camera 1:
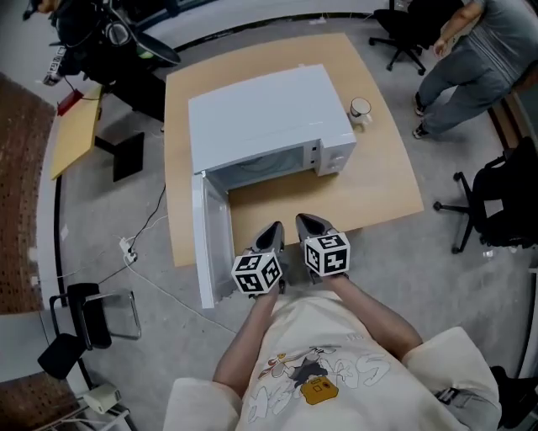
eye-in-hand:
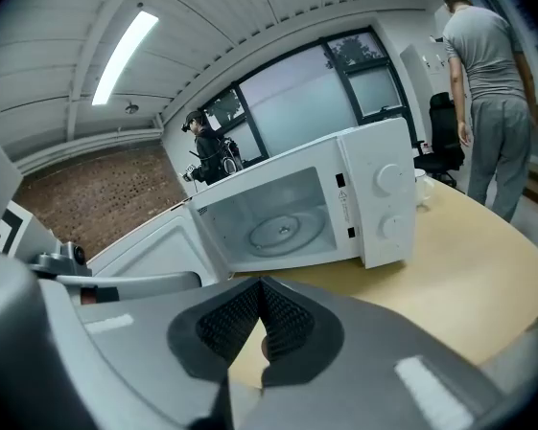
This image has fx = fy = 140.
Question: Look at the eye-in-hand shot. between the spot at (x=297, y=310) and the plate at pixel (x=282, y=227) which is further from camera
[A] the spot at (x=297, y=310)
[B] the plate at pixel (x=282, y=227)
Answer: [B]

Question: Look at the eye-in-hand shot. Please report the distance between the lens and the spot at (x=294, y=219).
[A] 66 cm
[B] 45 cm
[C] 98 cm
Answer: [B]

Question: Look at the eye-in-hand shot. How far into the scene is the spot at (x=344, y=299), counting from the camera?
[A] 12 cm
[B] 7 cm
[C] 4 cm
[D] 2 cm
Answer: [B]

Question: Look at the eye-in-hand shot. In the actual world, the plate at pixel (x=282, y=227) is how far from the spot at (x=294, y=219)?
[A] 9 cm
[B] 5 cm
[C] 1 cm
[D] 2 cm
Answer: [B]

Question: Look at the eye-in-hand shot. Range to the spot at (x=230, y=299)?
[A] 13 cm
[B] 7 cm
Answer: [B]

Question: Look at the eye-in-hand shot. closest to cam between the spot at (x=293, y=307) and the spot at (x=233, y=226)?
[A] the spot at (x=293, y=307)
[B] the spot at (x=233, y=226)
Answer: [A]

